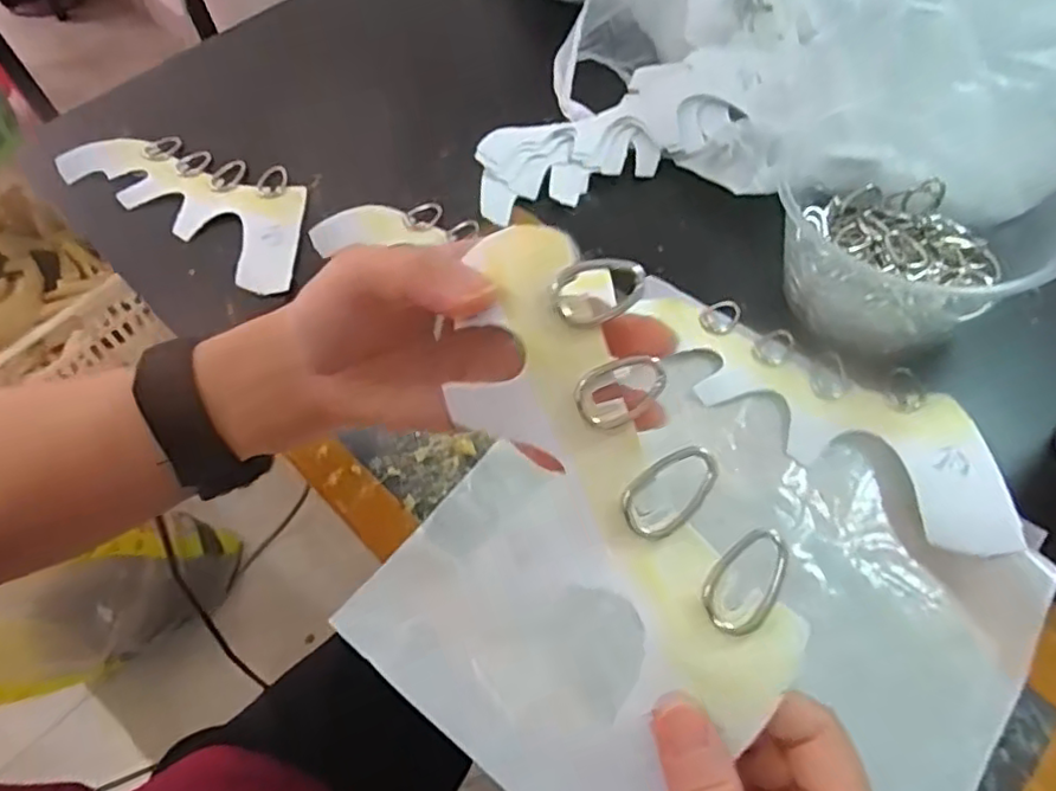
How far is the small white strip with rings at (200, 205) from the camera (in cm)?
50.5
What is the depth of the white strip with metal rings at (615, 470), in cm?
22.2
